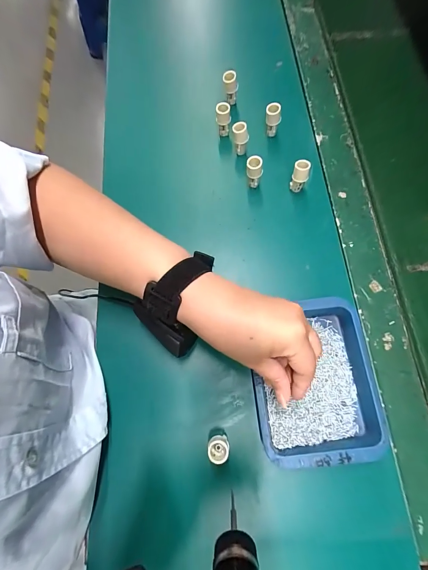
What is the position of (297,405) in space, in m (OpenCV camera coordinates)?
(0.086, 0.126, 0.291)

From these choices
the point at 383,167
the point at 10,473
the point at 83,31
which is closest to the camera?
the point at 10,473

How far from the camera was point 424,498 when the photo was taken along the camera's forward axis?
0.897 ft

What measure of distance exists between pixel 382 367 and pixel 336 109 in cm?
35.9

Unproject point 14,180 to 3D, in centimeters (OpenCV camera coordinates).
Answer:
(-16.7, -8.7, 23.4)

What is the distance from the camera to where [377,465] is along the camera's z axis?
0.284m

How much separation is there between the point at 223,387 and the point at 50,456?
182 millimetres

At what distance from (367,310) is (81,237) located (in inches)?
12.46

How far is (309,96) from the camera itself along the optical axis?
417 millimetres

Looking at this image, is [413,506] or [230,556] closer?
[230,556]

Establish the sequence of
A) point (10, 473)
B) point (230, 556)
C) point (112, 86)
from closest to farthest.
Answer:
point (230, 556)
point (10, 473)
point (112, 86)

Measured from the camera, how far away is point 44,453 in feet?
0.674

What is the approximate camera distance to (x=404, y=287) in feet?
1.119

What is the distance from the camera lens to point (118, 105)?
1.073 m

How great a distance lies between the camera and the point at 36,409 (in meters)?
0.203

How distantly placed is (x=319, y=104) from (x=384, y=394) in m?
0.398

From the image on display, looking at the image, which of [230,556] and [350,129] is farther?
[350,129]

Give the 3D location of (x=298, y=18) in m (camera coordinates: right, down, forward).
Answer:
(0.142, -0.445, 0.468)

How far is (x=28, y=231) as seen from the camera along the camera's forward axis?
23.7cm

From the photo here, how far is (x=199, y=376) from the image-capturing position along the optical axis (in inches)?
13.24

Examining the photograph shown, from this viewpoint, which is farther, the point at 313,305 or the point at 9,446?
the point at 313,305

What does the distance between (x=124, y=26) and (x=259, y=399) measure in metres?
1.020

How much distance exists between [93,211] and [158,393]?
220mm
